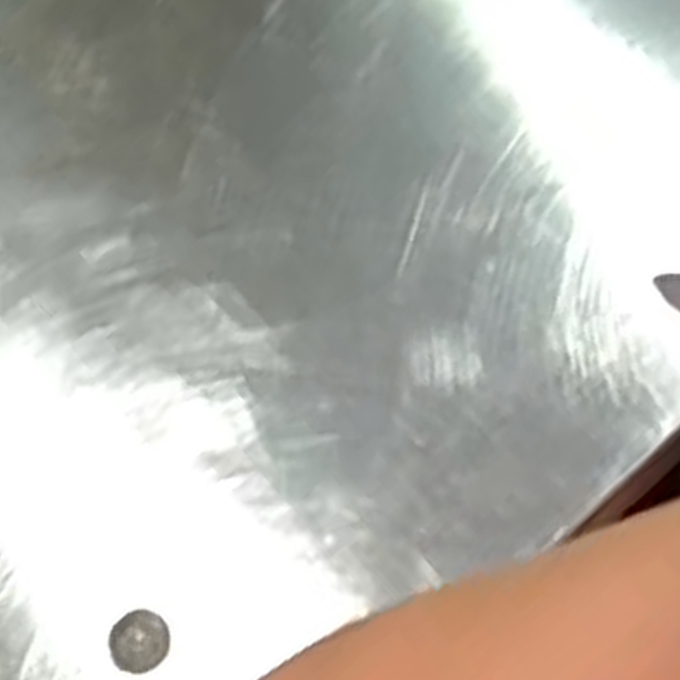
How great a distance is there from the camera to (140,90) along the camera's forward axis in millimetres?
591

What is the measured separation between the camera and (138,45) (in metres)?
0.589

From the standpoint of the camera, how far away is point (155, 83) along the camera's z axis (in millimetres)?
596

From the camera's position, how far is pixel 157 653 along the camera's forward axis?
377 mm
